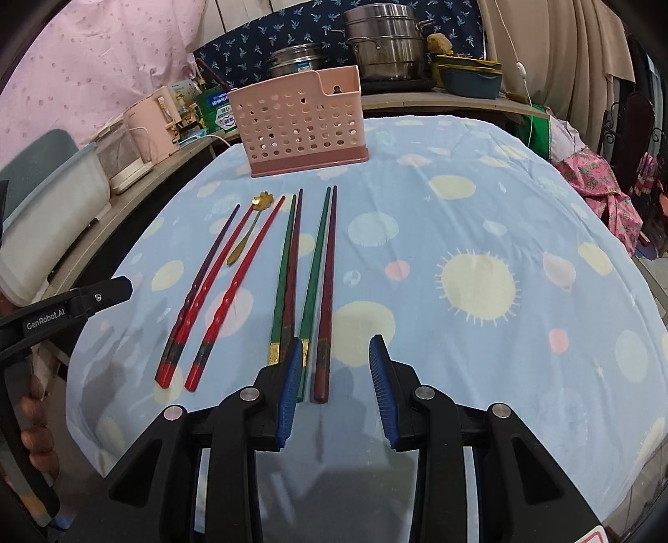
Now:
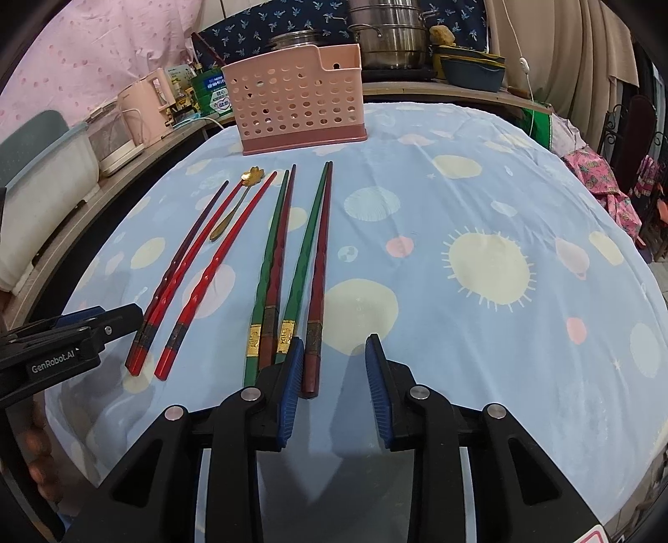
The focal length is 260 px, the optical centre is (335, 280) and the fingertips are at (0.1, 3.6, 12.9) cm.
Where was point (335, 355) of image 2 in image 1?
[342, 368]
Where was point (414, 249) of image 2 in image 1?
[410, 272]
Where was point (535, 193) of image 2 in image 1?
[526, 209]
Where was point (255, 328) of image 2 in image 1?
[274, 346]
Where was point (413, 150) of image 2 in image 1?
[412, 171]
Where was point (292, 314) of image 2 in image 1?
[306, 333]
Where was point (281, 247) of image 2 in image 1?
[292, 273]
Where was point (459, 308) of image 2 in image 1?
[448, 325]
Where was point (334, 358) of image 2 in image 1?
[341, 370]
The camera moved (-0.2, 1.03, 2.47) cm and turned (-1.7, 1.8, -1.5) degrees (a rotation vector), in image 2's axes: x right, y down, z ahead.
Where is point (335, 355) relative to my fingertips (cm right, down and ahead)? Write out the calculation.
Same point in image 1: (342, 368)
Lens distortion: small
Without the rotation = (342, 368) rotated by (1.7, -1.8, 1.5) degrees = (332, 360)
Disparity in y = 360 - 355 = 5 px, too small to triangulate
Depth ≈ 12.6 cm
Right of the camera = (x - centre x) · depth / focal length = (335 - 335) · 12.6 / 260 = 0.0 cm
Down from the camera = (y - centre y) · depth / focal length = (355 - 280) · 12.6 / 260 = 3.6 cm
Offset = (right, down, depth) - fingertips = (0.0, 3.6, 12.6) - (0.1, 3.6, 12.9) = (-0.1, 0.0, -0.3) cm
Would the fingertips close on that exact spot? yes
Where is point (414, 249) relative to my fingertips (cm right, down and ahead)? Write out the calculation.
Same point in image 1: (410, 272)
Lens distortion: too large to triangulate
Depth ≈ 16.5 cm
Right of the camera ≈ 5.2 cm
Down from the camera ≈ -2.1 cm
Offset = (right, down, depth) - fingertips = (5.2, -2.1, 16.5) - (0.1, 3.6, 12.9) = (5.1, -5.7, 3.6) cm
Would the fingertips close on that exact spot? no
